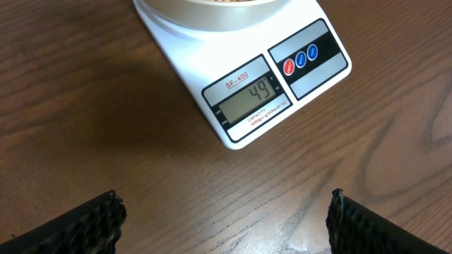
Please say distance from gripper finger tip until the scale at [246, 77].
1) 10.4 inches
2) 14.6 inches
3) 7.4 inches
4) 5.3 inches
4
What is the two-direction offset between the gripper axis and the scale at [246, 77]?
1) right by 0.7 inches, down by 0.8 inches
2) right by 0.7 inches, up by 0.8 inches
2
